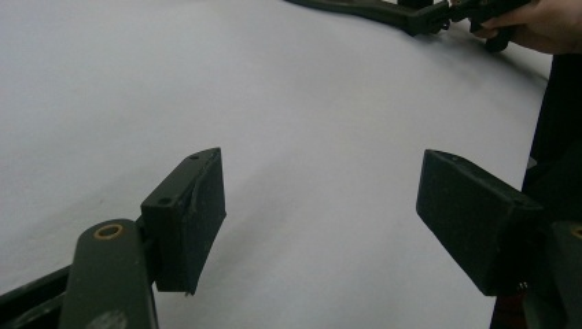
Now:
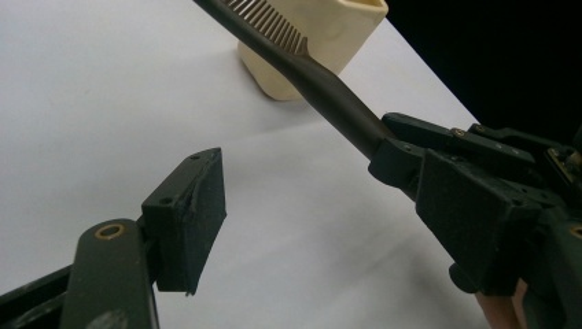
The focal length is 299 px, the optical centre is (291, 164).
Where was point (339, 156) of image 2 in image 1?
[299, 17]
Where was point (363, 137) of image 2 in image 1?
moved
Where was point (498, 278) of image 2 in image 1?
on the gripper
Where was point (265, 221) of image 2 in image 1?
[226, 77]
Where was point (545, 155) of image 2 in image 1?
moved
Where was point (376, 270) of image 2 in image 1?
[360, 111]
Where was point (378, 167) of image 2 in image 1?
moved
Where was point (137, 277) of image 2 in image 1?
on the gripper
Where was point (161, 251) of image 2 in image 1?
on the gripper
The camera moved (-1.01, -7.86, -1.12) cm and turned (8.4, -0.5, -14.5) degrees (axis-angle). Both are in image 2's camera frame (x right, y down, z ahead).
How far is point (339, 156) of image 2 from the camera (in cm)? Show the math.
In image 1: (299, 17)
Lens distortion: small
With the camera's turn undone = (299, 17) rotated by (-8.4, 0.5, 14.5) degrees = (330, 74)
Disparity in y = 74 - 156 = -82 px
Pixels from centre = 74 - 164 = -90 px
Depth = (focal length * move down - pixels from centre * move ahead) / disparity = (299 * (-7.86) - (-90) * (-1.12)) / (-82) = (-2350.14 - 100.8) / (-82) = -2450.94 / (-82) = 29.9 cm
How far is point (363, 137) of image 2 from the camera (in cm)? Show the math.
In image 1: it moved, so can't triangulate
Estimated depth ~ 14.8 cm
